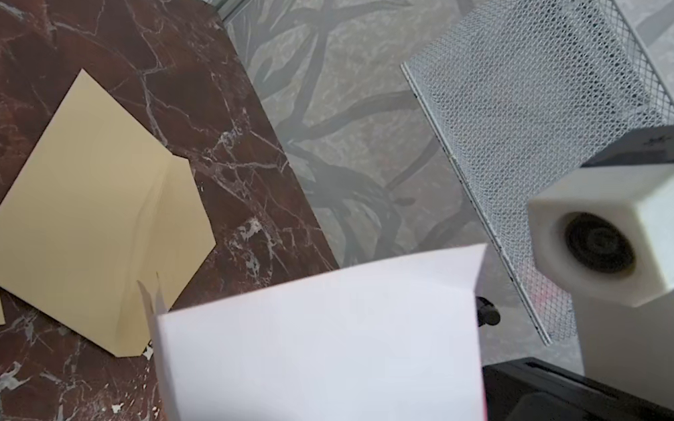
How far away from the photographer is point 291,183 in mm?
667

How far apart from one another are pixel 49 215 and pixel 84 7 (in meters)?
0.241

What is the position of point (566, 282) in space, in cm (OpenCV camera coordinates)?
(6.7, 2.2, 16.1)

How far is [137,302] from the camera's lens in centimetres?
31.2

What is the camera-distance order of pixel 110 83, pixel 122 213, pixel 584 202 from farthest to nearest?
pixel 110 83, pixel 122 213, pixel 584 202

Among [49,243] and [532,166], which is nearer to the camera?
[49,243]

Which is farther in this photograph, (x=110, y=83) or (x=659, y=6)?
(x=659, y=6)

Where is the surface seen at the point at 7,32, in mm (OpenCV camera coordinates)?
(-256, -133, 315)

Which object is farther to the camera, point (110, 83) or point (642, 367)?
point (110, 83)

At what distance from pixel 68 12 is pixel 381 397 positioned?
1.430 feet

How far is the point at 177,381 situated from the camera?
0.091m

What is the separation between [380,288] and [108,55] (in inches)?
16.21

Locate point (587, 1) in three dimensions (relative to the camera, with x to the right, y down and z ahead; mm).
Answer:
(255, -206, 607)

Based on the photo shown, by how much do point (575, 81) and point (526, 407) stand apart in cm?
53.5

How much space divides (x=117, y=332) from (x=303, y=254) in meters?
0.334

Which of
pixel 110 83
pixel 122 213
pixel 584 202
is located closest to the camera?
pixel 584 202

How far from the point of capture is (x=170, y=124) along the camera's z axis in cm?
46.0

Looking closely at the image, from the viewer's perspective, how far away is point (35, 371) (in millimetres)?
221

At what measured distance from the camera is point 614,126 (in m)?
0.620

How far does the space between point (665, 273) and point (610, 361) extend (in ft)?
0.180

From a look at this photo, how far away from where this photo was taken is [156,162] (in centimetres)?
40.9

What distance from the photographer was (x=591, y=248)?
15.4cm

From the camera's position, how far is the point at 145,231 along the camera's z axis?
35.4 cm
